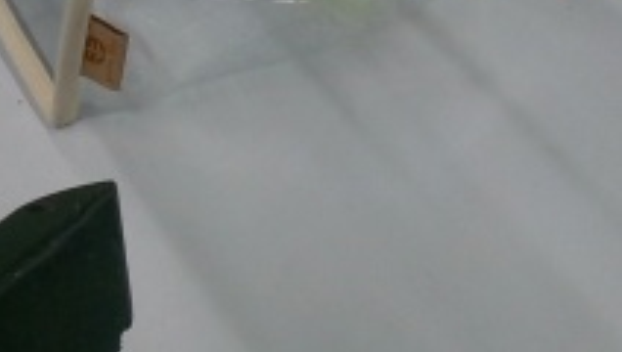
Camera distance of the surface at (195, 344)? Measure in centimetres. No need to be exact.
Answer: 26 centimetres
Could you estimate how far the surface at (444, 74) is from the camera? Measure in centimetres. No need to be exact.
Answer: 33 centimetres
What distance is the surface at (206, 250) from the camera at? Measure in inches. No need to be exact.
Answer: 11 inches
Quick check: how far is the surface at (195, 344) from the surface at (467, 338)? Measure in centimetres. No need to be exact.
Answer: 11 centimetres
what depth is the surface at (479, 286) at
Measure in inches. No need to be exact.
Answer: 11 inches
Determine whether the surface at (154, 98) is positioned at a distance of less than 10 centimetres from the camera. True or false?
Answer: false
